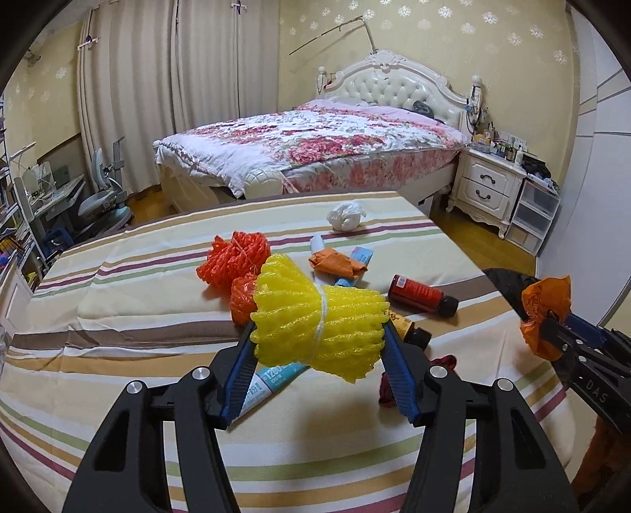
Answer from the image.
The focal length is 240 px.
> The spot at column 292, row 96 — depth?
271.7cm
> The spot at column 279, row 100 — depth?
267.4cm
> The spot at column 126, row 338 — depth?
18.5cm
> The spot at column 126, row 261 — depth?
28.3cm
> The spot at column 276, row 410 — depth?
15.1cm
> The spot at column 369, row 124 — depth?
128.5cm
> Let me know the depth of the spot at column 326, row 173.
67.7cm
